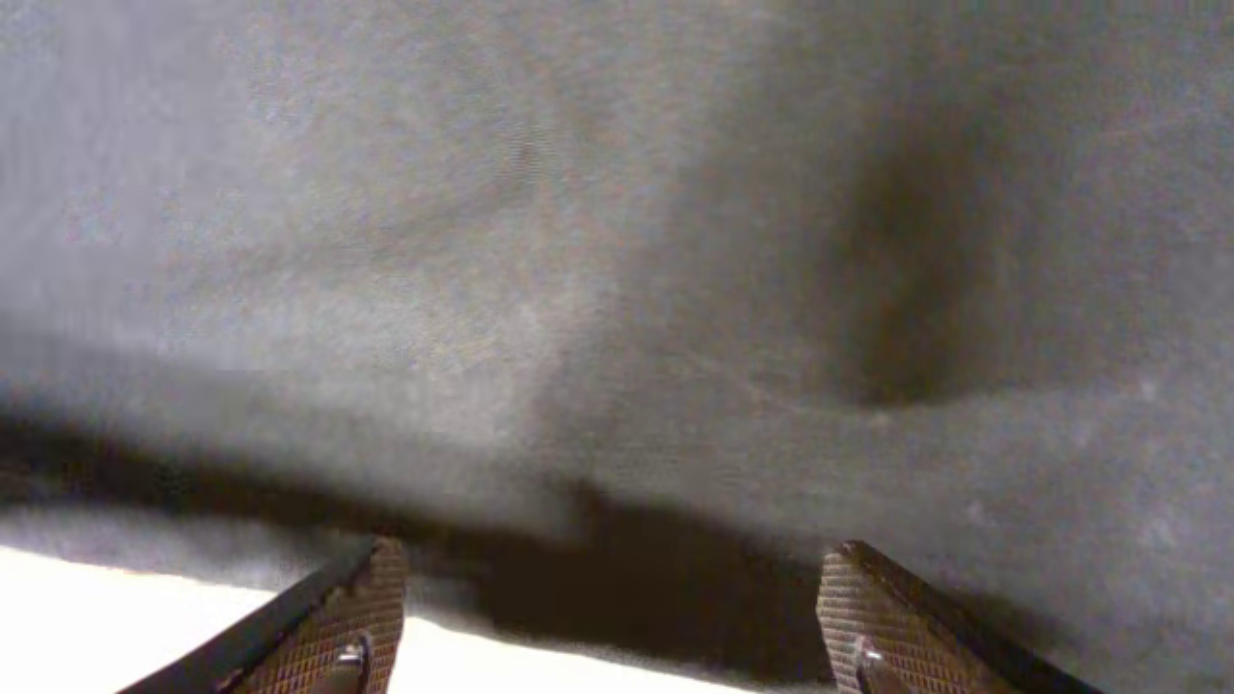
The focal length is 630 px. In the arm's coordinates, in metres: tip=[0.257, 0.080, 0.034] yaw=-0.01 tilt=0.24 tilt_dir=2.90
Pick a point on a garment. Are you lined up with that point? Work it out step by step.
Garment: pixel (631, 295)
Going straight down, the gripper lands at: (658, 438)
Offset right in the picture ~ -0.006 m
Offset up in the picture ~ 0.031 m
Picture right, in the arm's axes = (cos(yaw), sin(yaw)) = (cos(-0.01), sin(-0.01)) = (1.000, -0.010)
Picture up, in the arm's axes = (-sin(yaw), cos(yaw)) = (0.010, 1.000)
Move = offset right * picture right + offset up * picture up = -0.006 * (1.000, -0.010) + 0.031 * (0.010, 1.000) = (-0.006, 0.031) m
New position = tip + move = (0.257, 0.080) + (-0.006, 0.031) = (0.251, 0.111) m
Length of the move = sqrt((-0.006)**2 + 0.031**2) = 0.032 m
Lined up (within 0.02 m)? 0.032 >= 0.02, so no
